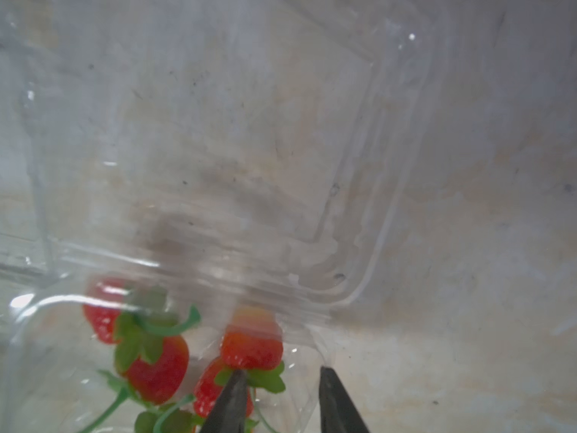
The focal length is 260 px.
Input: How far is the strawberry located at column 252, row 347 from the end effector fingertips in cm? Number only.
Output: 1.5
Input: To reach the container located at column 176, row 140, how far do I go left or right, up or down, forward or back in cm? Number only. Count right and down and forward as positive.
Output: -4.2, -7.1, +3.8
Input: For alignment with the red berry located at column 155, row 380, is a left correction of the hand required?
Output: Yes.
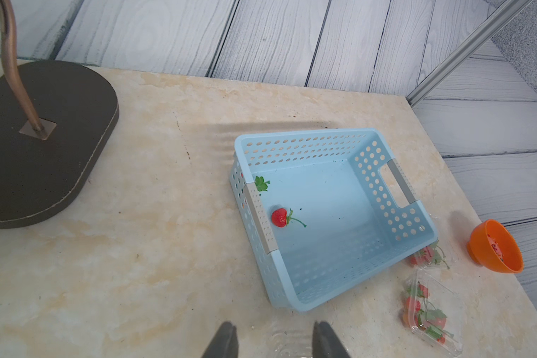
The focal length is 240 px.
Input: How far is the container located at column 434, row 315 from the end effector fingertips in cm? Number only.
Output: 42.9
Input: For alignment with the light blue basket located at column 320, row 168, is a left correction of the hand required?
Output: No.
